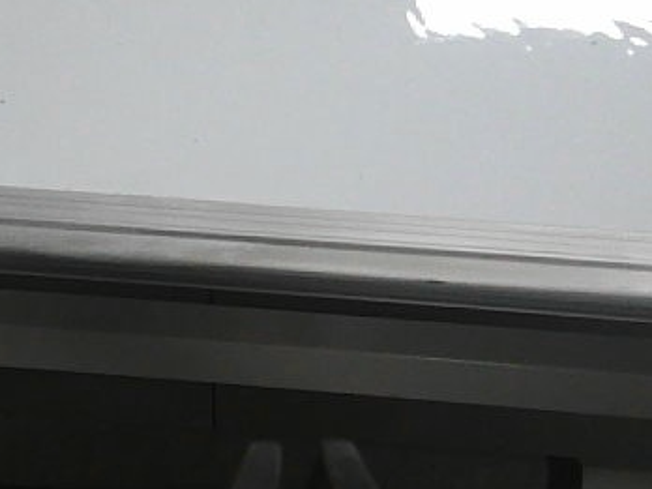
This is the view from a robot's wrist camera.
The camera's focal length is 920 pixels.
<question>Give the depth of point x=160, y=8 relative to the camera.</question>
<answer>About 25.8 cm.</answer>
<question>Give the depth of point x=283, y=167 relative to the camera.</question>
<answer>About 25.0 cm.</answer>
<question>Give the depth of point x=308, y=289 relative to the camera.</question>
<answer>About 24.1 cm.</answer>
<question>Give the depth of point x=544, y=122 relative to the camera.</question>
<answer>About 25.0 cm.</answer>
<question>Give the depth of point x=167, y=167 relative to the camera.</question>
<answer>About 25.1 cm.</answer>
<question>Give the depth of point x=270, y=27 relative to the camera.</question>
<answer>About 25.7 cm.</answer>
